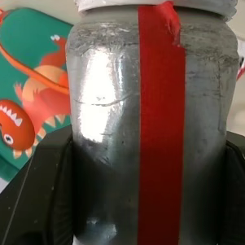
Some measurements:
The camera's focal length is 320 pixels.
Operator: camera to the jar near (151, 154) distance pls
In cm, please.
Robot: 7.1
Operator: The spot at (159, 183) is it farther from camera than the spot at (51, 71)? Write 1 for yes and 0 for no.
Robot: 0
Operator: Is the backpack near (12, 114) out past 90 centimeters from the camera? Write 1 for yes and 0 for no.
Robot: 0
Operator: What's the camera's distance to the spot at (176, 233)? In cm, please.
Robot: 7.5
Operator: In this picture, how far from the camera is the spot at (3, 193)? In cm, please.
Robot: 6.7
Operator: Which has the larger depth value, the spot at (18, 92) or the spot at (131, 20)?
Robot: spot at (18, 92)
